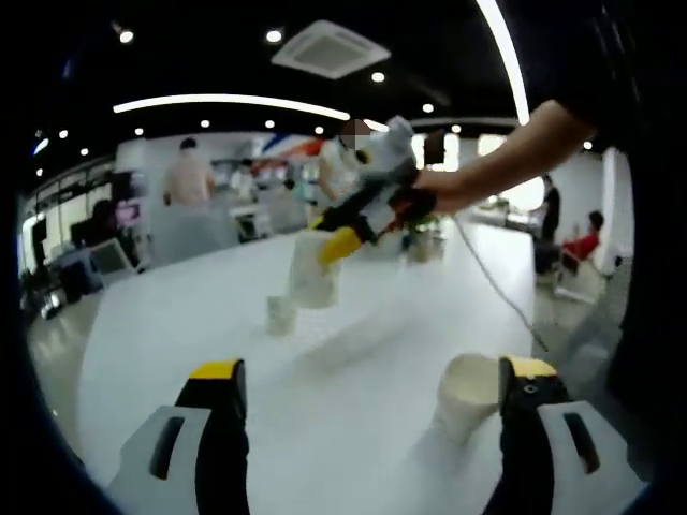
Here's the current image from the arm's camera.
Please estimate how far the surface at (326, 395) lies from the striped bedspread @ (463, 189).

No striped bedspread in view, so I can't say.

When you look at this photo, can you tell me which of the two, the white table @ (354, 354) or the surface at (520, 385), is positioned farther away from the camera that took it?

the white table @ (354, 354)

